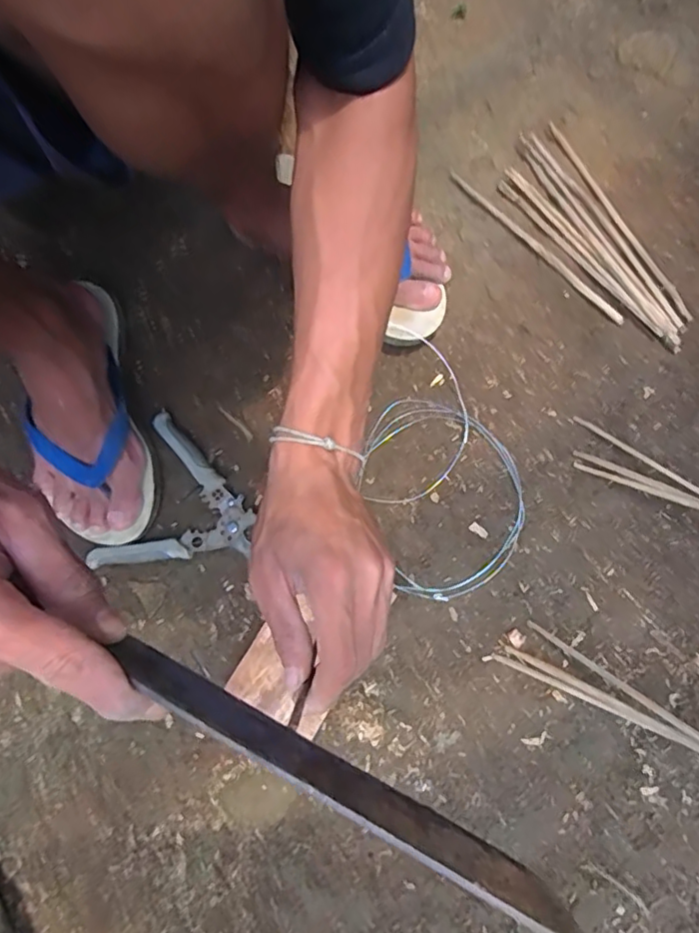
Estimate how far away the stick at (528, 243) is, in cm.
57.3
